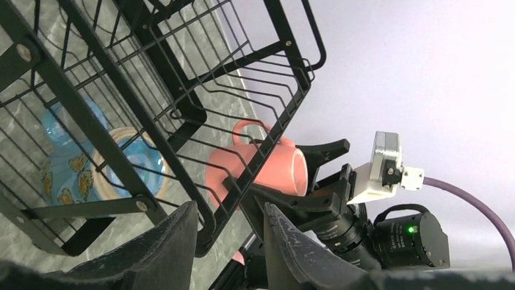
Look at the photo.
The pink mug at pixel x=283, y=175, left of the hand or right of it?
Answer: Right.
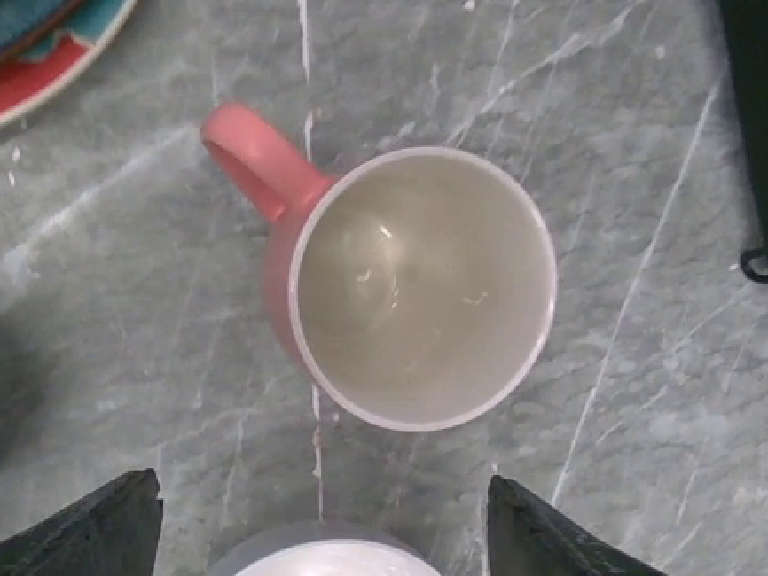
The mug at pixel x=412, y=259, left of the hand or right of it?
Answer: Right.
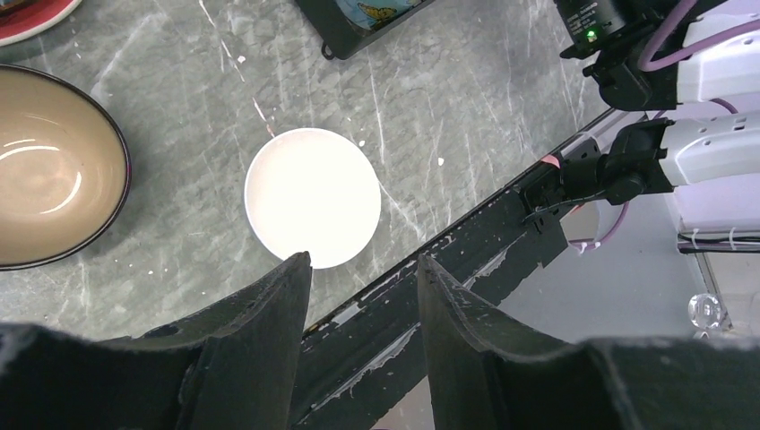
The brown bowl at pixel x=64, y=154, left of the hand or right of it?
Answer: Left.
